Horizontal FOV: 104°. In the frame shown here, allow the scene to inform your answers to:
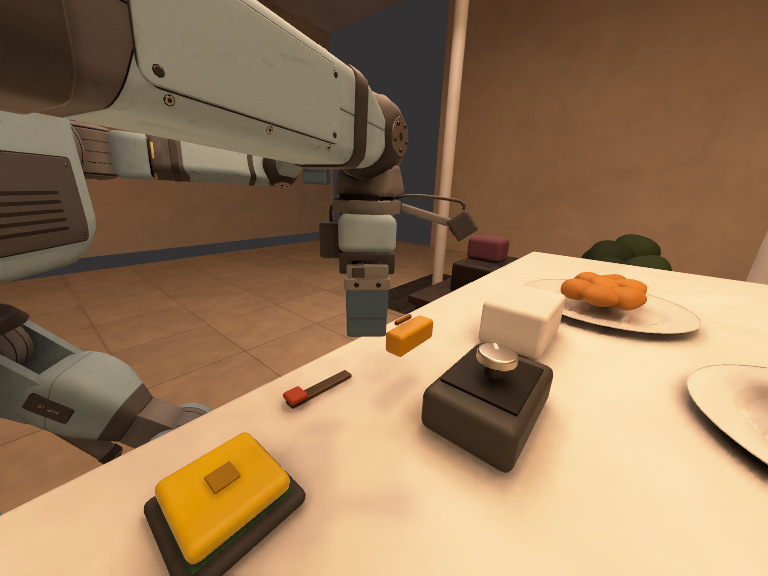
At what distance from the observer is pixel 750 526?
0.289 meters

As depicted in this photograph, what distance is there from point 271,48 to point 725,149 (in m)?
5.075

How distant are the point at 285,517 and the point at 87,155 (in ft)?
2.622

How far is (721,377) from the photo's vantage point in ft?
1.628

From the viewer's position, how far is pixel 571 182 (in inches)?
165.65

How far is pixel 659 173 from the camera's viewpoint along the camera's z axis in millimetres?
3624

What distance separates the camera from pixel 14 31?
0.267 ft

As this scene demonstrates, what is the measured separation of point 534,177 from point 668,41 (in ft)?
6.010

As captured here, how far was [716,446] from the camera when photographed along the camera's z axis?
38.1 centimetres

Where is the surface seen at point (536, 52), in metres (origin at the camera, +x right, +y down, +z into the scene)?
(2.103, -3.247, 4.129)

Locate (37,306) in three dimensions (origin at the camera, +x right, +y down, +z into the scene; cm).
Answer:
(-305.2, 16.3, 263.8)

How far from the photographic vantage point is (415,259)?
480.7 centimetres

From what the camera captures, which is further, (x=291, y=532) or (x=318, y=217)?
(x=318, y=217)

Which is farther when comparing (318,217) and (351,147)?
(318,217)

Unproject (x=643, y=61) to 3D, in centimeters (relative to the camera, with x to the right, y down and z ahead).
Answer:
(303.2, -264.6, 349.9)

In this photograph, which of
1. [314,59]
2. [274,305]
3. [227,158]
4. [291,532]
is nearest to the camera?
[314,59]

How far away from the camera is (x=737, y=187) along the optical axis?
10.698 ft

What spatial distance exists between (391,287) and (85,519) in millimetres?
3173

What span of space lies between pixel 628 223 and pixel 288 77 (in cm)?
501.5

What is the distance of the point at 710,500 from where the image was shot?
0.313 metres

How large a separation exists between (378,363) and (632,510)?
36.3 cm

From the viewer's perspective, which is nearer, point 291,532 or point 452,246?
point 291,532

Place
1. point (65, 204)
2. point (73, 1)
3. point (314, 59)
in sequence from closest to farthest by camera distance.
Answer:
point (73, 1) < point (314, 59) < point (65, 204)
